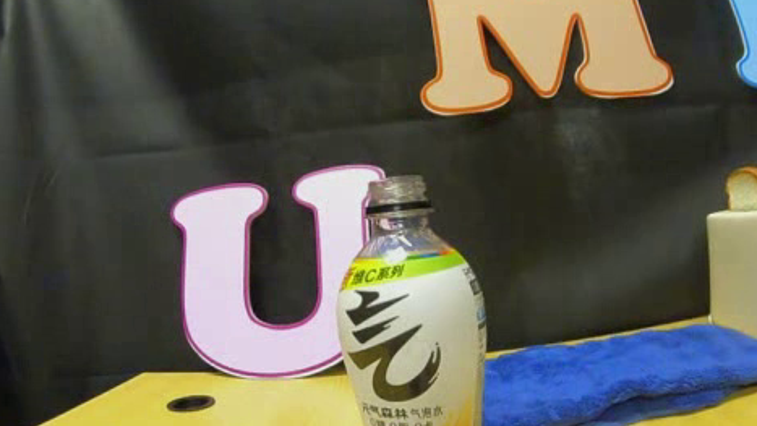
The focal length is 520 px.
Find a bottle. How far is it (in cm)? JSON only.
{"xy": [414, 319], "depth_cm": 18.7}
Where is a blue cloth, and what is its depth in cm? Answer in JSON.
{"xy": [615, 381], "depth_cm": 37.1}
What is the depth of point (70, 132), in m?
0.678
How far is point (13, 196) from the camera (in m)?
0.622
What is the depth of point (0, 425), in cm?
59.2
